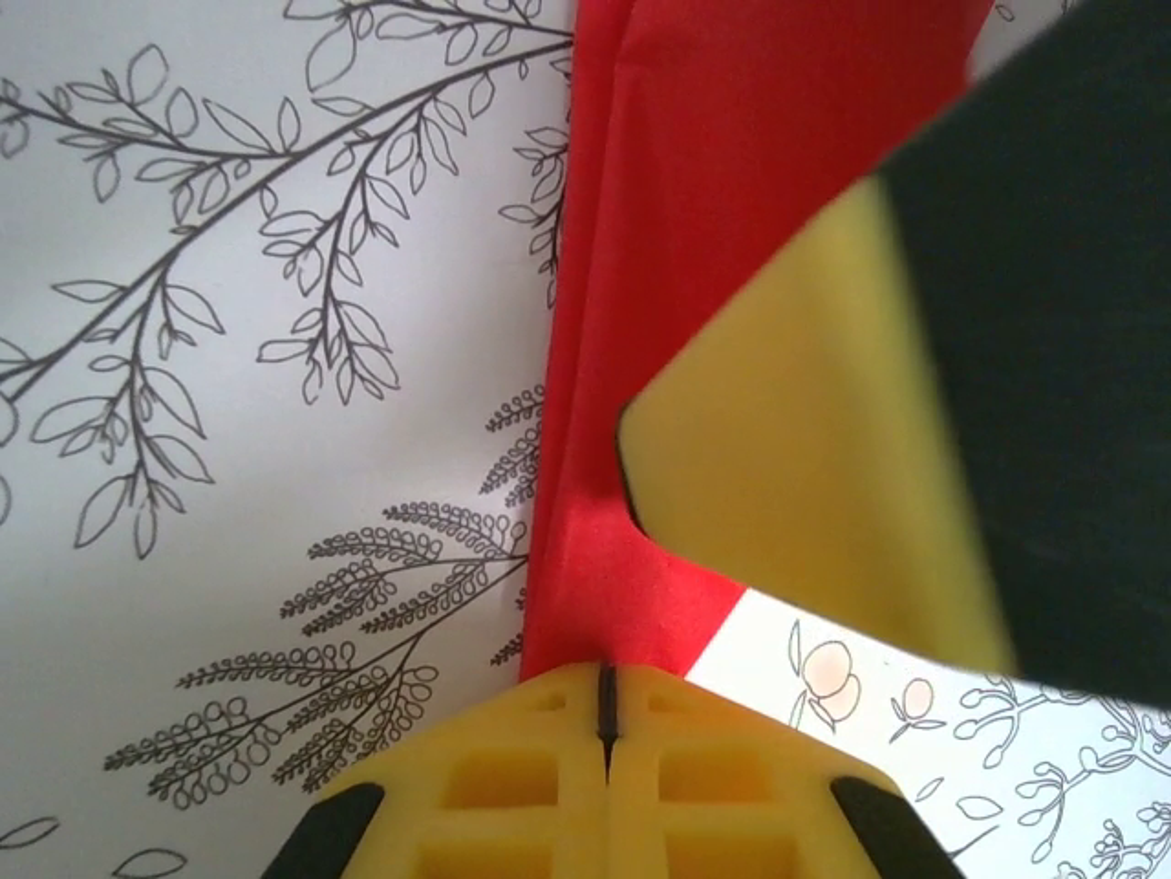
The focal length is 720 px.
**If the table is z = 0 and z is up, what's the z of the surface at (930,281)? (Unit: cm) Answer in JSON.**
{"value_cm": 5.5}

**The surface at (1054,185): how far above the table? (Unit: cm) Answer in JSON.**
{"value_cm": 6.0}

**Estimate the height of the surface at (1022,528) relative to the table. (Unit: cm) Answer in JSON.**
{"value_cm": 5.7}

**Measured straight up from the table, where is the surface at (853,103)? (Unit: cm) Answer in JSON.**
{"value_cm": 0.0}

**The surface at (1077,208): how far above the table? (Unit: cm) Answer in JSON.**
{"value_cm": 6.1}

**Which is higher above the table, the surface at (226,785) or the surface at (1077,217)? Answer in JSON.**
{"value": "surface at (1077,217)"}

